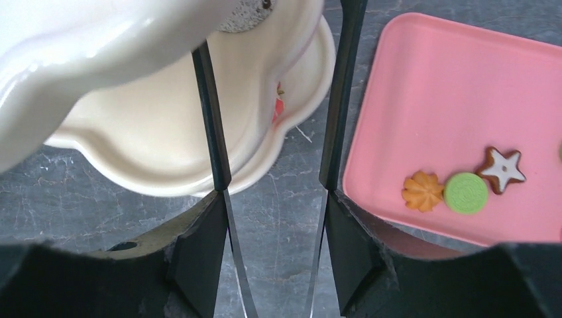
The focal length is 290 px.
Which direction in the camera image, left or right, would you advise sending the gripper so it ends up farther from the orange flower-shaped pastry? -> left
If the green round biscuit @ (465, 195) is the target, which direction of camera turn would worsen the aim, right or left? -> left
Starting at the middle of the photo, does the path to the star cookie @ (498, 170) head towards or away from the left border? -> away from
